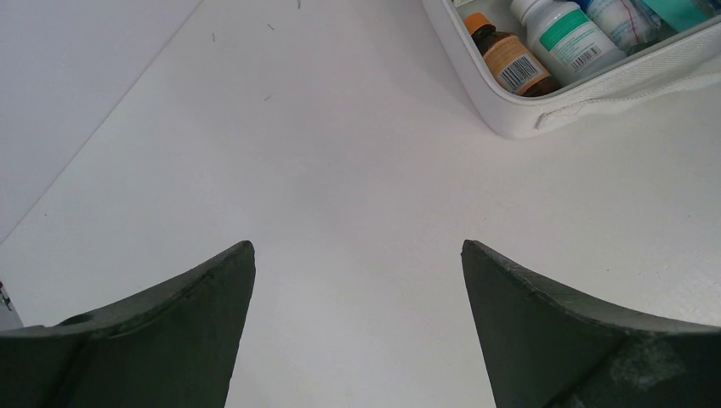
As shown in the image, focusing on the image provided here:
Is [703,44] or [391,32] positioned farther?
[391,32]

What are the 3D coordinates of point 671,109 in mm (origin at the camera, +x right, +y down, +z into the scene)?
(256, -82, 302)

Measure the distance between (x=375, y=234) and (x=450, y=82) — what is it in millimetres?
167

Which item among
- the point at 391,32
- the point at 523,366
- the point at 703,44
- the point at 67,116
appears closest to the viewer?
the point at 523,366

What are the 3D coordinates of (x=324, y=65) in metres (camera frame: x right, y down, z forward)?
(-0.043, -0.156, 0.405)

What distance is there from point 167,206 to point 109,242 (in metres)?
0.099

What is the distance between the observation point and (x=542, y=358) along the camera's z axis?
0.084 metres

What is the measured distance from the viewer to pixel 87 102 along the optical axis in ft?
1.513

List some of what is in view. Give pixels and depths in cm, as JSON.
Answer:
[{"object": "brown bottle", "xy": [510, 64], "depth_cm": 29.6}, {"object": "white bottle", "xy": [564, 35], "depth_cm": 28.7}]

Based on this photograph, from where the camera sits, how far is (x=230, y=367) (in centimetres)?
12.2

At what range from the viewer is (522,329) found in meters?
0.095

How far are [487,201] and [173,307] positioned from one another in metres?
0.297

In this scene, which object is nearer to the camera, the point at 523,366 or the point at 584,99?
the point at 523,366

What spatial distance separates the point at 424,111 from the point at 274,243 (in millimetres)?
208

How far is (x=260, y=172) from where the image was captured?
41.0 centimetres

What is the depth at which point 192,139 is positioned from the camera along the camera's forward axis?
445mm

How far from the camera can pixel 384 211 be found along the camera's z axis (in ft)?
1.188

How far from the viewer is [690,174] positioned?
0.292 m
